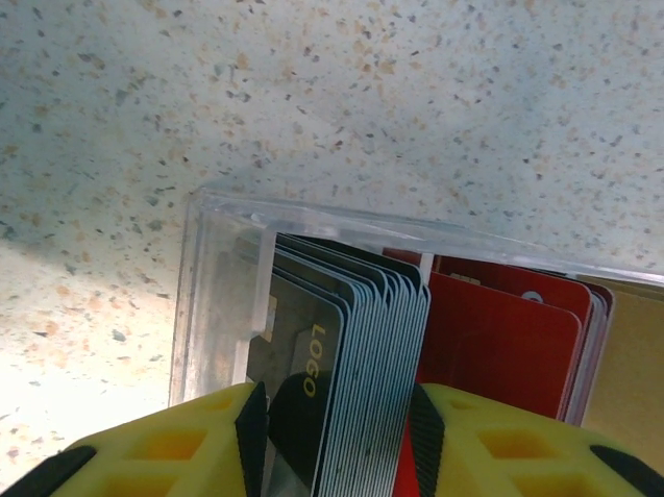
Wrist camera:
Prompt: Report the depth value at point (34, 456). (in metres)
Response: 0.120 metres

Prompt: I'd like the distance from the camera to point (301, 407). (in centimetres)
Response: 8.4 centimetres

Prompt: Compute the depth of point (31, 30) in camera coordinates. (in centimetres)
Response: 10.3 centimetres

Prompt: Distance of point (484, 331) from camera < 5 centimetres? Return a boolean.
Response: false

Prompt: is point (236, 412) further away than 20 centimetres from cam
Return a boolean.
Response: false

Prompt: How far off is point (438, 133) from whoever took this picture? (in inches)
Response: 5.4 inches

